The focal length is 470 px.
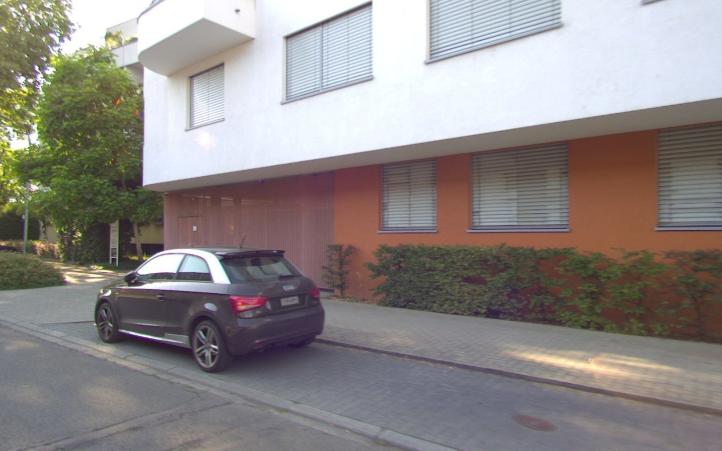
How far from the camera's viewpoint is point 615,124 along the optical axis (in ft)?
24.4

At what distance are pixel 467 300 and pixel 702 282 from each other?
3.51m

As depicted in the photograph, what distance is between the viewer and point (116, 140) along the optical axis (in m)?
18.2

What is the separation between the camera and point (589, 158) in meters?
8.24

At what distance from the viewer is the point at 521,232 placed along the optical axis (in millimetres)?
8929

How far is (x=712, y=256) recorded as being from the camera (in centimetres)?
706

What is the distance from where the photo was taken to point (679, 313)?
6.98 meters

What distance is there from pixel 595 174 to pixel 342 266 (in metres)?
5.77

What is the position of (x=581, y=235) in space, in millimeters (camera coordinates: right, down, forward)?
(3803, 174, 8276)

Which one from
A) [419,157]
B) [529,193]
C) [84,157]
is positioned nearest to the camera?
[529,193]

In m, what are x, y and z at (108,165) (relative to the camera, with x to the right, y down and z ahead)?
(-10.74, -2.48, 19.81)

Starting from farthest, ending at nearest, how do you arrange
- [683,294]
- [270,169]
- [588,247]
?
1. [270,169]
2. [588,247]
3. [683,294]

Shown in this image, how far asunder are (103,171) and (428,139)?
15368 mm

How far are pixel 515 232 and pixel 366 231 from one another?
357 centimetres

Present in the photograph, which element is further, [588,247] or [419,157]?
[419,157]

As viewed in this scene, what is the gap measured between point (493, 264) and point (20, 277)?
46.7ft

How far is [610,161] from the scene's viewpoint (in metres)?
8.02

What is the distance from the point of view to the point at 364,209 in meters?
11.3

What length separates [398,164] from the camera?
10.9 m

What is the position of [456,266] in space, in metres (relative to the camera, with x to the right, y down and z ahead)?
(1.79, 0.74, 8.92)

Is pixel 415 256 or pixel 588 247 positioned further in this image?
pixel 415 256

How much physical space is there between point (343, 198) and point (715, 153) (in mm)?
7288

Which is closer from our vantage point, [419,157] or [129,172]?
[419,157]
